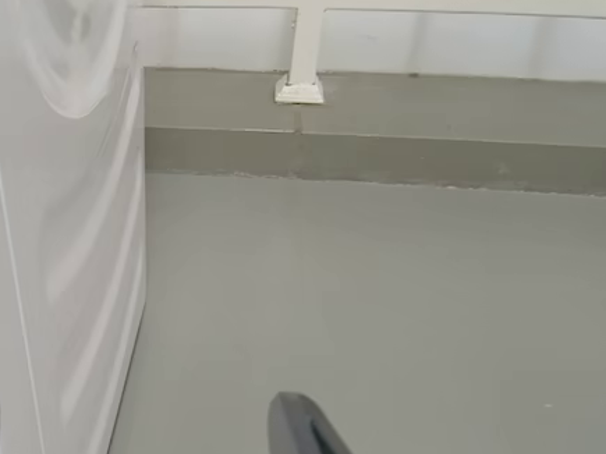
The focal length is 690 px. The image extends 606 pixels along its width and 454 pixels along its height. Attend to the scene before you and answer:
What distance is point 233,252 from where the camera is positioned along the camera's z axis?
3.043 ft

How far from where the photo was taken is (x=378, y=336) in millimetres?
811

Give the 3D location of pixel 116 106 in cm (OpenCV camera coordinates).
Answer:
(-14.6, -9.7, 54.8)

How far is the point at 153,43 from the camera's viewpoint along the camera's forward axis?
124.0 cm

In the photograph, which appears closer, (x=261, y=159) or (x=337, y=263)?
(x=337, y=263)

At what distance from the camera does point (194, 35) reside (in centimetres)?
123.9

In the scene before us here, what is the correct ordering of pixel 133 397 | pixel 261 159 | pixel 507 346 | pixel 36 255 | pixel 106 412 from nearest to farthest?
pixel 36 255 → pixel 106 412 → pixel 133 397 → pixel 507 346 → pixel 261 159

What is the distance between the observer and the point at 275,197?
1068 millimetres

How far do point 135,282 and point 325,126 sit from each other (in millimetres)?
507

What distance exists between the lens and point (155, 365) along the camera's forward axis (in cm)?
71.5

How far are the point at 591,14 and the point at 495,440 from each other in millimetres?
724

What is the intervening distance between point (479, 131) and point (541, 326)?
37.2 centimetres

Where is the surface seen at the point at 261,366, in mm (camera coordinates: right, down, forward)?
(-43, 148, 741)

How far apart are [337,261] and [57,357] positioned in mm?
588

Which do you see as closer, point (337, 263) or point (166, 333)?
point (166, 333)

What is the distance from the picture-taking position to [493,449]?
684 millimetres

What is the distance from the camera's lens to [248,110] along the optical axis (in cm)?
115.0

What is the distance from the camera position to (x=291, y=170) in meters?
1.119

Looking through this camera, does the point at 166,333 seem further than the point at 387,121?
No

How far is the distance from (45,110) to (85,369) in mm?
208

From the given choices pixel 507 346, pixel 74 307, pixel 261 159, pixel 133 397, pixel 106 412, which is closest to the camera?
pixel 74 307

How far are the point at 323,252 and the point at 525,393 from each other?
30.9 centimetres

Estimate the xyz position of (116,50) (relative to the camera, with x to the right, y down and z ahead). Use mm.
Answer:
(-142, -135, 535)
